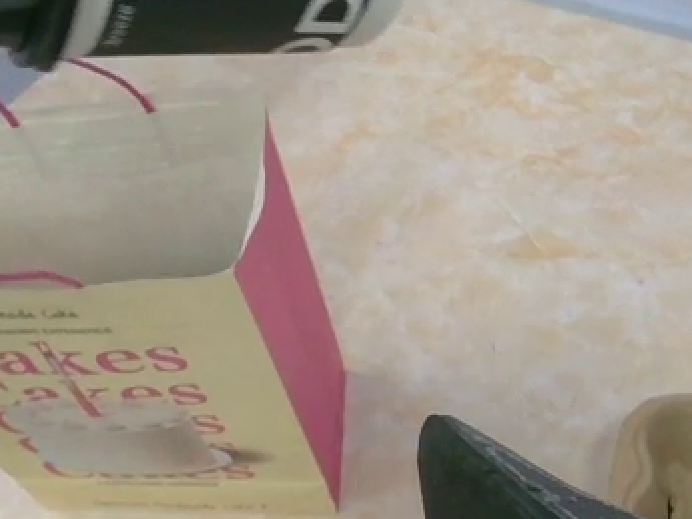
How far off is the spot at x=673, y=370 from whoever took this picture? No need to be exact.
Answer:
591 millimetres or so.
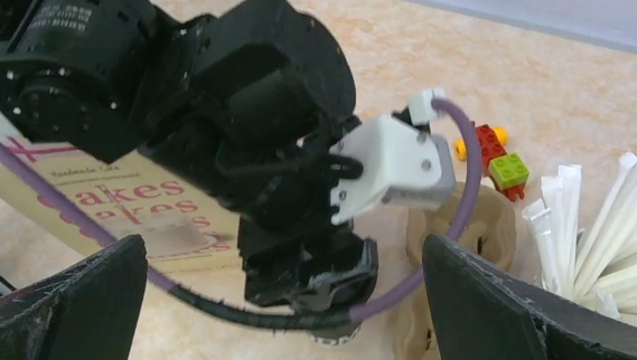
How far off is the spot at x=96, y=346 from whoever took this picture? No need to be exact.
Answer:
106 millimetres or so.
